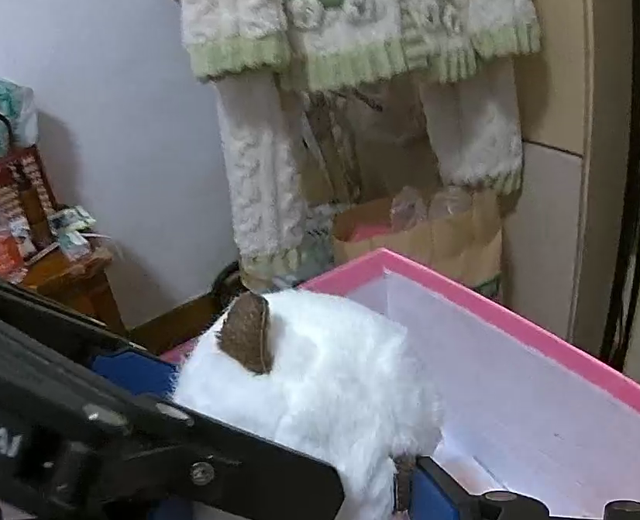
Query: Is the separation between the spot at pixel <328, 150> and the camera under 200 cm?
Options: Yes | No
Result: Yes
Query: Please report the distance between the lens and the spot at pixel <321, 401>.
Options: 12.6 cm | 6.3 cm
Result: 12.6 cm
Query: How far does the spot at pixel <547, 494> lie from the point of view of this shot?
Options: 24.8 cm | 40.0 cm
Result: 24.8 cm
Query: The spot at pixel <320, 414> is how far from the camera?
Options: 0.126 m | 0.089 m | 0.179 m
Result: 0.126 m
